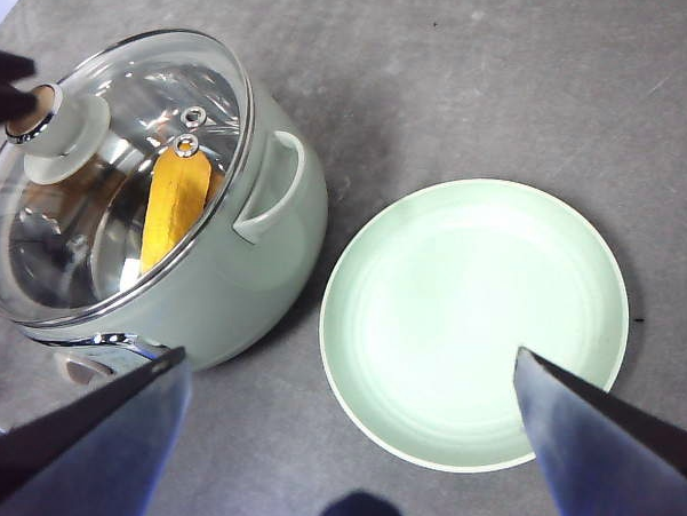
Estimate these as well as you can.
**In this picture, how far from the camera is point x=672, y=304? Answer in a sentence.**
Looking through the camera, point x=672, y=304 is about 31cm away.

**Tell me if point x=190, y=497 is nearer to the camera than 17cm. Answer yes or no.**
no

**How much distance separates the camera from point x=132, y=93? Answer in a sentence.**
In camera coordinates, point x=132, y=93 has a depth of 43cm.

**How much distance lies between point x=190, y=497 and point x=553, y=81, point to point? Answer in a sentence.**
The direct distance between point x=190, y=497 and point x=553, y=81 works out to 43cm.

**Work out how far point x=366, y=362 is from the camera's viewpoint. Answer in a sentence.**
The image puts point x=366, y=362 at a depth of 37cm.

**In this picture, how far from the camera is point x=63, y=336? Answer in a sentence.**
Relative to the camera, point x=63, y=336 sits at a depth of 33cm.

